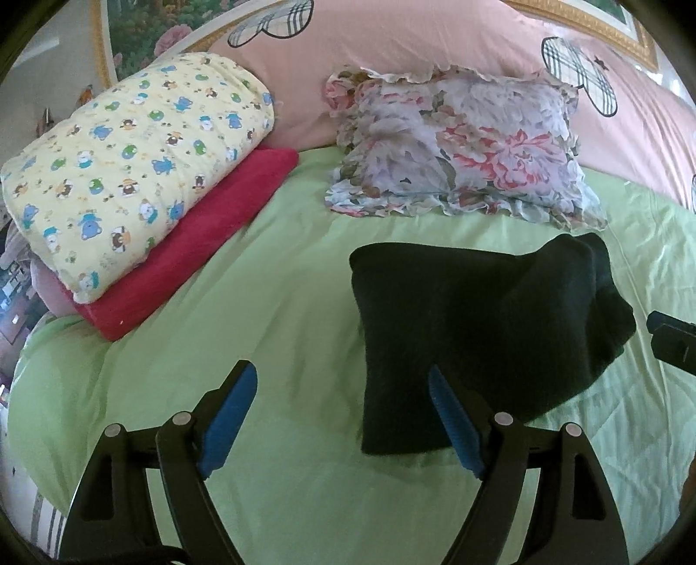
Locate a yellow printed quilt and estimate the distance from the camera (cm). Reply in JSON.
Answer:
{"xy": [130, 161], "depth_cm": 25.1}

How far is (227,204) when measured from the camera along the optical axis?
38.1cm

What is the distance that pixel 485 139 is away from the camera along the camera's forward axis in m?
0.294

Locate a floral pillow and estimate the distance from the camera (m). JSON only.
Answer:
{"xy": [461, 147], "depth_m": 0.312}

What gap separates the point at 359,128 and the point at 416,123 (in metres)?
0.106

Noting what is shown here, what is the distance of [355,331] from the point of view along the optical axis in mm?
236

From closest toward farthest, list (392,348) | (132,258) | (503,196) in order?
(392,348) → (132,258) → (503,196)

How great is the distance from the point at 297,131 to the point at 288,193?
0.536 ft

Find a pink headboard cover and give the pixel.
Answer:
(391, 43)

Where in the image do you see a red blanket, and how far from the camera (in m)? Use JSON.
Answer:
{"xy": [195, 243], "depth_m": 0.334}

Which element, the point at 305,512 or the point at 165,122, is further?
the point at 165,122

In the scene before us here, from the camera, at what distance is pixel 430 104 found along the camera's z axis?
31.6 centimetres

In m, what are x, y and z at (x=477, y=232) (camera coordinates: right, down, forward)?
(0.171, -0.076, 0.303)

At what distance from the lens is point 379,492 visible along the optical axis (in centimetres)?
14.1

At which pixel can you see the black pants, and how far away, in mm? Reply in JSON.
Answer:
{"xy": [478, 321], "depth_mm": 154}

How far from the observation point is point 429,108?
12.55 inches

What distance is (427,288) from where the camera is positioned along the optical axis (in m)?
0.174

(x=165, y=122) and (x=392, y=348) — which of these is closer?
(x=392, y=348)

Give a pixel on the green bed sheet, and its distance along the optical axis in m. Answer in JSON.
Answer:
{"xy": [282, 304], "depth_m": 0.268}

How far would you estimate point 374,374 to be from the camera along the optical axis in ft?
0.492

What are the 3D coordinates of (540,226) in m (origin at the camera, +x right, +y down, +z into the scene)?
(0.281, -0.094, 0.295)

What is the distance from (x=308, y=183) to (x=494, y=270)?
0.369 meters

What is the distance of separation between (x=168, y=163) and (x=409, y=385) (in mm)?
406
